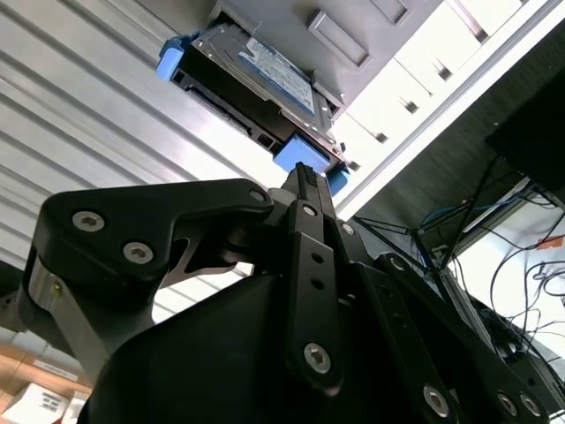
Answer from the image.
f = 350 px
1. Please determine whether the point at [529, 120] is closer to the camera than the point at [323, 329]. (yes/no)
no
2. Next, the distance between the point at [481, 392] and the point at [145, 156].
around 0.355 meters
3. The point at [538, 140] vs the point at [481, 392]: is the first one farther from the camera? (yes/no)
yes
